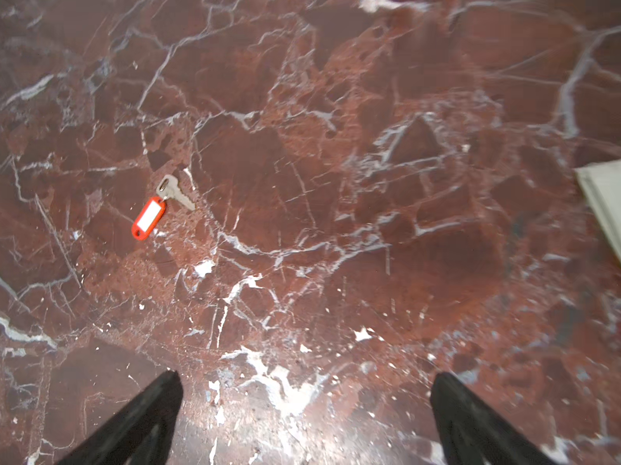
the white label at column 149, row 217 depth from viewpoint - 10.7 inches
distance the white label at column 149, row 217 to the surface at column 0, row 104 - 13.0 inches
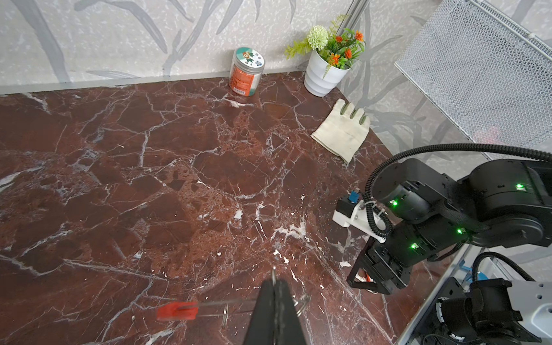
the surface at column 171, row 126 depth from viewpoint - 18.9 inches
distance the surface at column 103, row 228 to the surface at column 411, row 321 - 23.4 inches
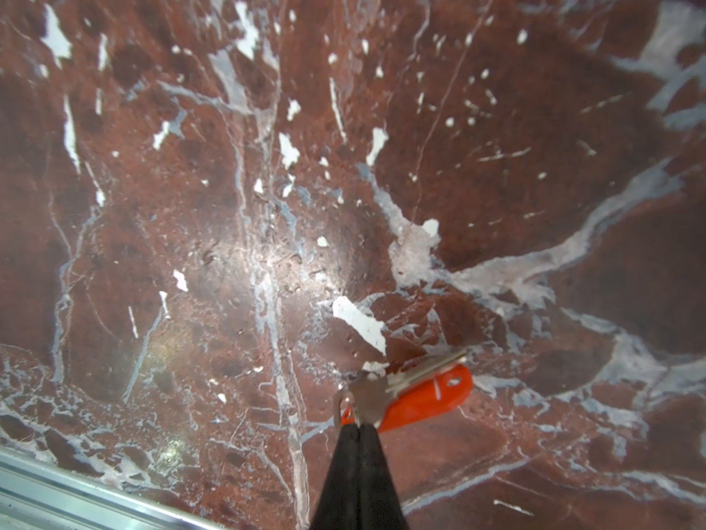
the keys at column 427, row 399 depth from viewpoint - 4.2 inches
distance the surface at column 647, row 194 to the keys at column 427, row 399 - 3.5 inches
